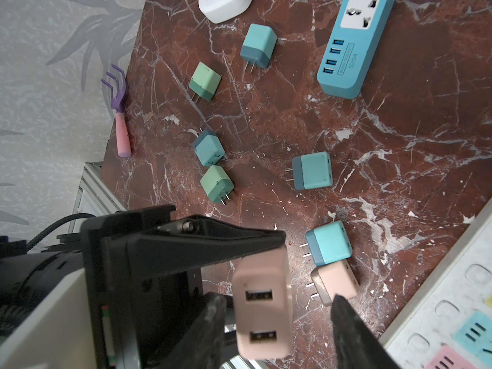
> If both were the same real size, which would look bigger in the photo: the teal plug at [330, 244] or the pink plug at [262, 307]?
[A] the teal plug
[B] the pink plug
B
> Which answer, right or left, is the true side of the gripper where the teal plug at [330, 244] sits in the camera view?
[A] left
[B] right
B
